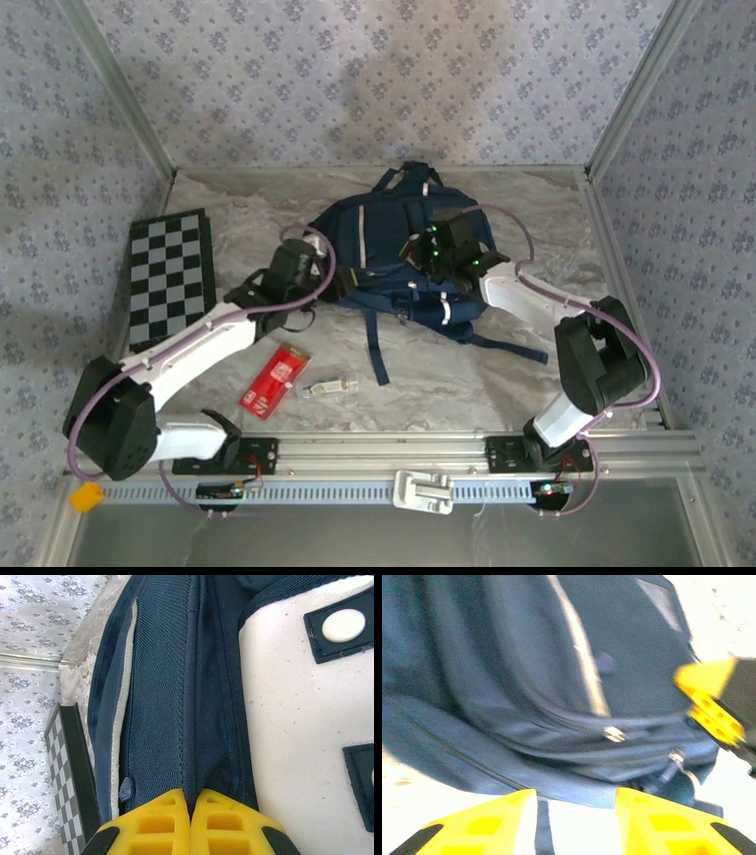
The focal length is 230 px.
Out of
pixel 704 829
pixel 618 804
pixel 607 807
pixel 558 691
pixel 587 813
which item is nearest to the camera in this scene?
pixel 704 829

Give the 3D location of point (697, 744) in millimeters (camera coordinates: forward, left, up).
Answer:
(231, -127, -30)

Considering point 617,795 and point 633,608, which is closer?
point 617,795

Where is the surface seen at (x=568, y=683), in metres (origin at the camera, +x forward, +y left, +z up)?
(0.148, 0.002, 0.021)

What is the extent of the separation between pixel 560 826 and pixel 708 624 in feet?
1.94

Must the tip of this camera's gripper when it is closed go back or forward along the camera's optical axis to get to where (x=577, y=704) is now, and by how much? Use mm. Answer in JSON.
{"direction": "forward", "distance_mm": 53}

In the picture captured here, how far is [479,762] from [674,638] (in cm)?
18.5

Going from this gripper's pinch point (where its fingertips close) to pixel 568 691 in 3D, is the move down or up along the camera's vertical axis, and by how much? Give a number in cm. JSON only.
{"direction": "up", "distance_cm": 5.0}

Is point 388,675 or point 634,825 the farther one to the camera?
point 388,675

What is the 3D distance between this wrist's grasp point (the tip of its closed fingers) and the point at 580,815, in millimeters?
188

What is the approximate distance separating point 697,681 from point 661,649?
0.04 m

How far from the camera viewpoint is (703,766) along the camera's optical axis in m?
0.29

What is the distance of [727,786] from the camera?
46.6 centimetres

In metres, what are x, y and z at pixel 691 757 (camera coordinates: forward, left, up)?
(0.262, -0.138, -0.049)

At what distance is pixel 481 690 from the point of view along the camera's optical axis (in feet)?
0.51

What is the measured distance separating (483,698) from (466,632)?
1.84 inches

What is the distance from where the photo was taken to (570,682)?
149mm

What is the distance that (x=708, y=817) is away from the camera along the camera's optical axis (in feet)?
0.22

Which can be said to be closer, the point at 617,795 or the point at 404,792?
the point at 617,795

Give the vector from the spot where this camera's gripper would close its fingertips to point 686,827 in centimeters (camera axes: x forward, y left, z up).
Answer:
(-2.9, -3.1, 0.3)

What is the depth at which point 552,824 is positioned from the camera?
0.24 m

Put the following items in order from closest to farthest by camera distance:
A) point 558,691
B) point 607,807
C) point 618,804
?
point 618,804 < point 558,691 < point 607,807

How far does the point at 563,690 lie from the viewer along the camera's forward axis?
0.481ft

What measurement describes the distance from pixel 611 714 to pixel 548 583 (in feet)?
0.34

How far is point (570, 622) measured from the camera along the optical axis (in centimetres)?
15.9

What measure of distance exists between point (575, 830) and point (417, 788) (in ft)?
0.54

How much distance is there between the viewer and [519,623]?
0.14 m
